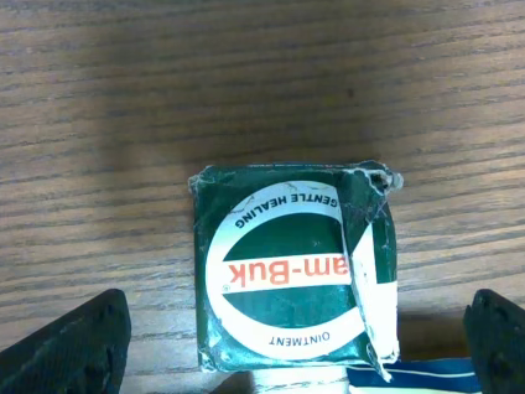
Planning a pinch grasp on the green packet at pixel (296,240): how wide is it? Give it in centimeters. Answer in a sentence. For the green packet at pixel (296,240), the width is 6.0 centimeters.
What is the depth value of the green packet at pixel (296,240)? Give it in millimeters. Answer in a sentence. The range from the camera to the green packet at pixel (296,240) is 119 millimeters.
